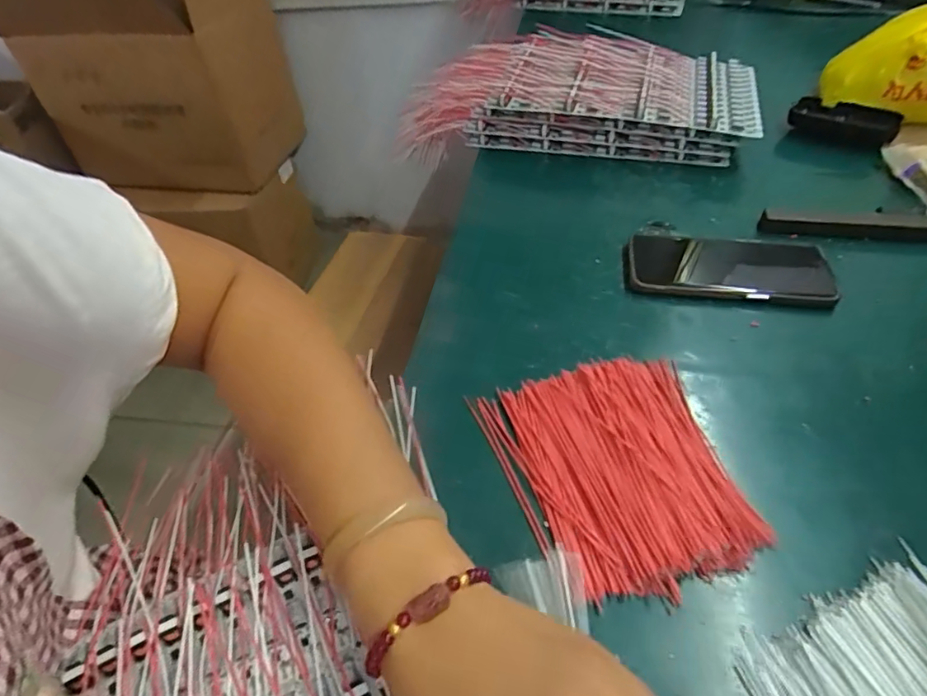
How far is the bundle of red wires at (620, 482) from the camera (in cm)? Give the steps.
Opposite edges: (556, 374), (678, 603)
Real size parallel to the image plane ≈ 16.2 cm
Size in pixels = √((678 − 556)² + (603 − 374)²) = 259 px
Focal length ≈ 550 px
Distance from the camera = focal length × real size / size in pixels = 550 × 16.2 / 259 = 34.4 cm
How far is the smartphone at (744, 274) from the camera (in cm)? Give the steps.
Opposite edges: (622, 260), (835, 278)
Real size parallel to the image plane ≈ 18.3 cm
Size in pixels = √((835 − 622)² + (278 − 260)²) = 214 px
Distance from the camera = focal length × real size / size in pixels = 550 × 18.3 / 214 = 47.0 cm
